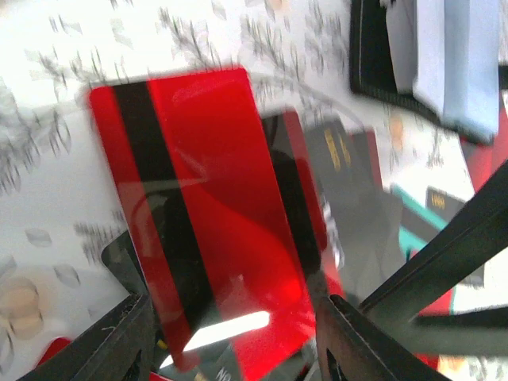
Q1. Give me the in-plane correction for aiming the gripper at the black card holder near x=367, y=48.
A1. right 6.0 cm and up 6.4 cm

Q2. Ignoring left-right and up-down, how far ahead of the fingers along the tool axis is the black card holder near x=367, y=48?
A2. 9.8 cm

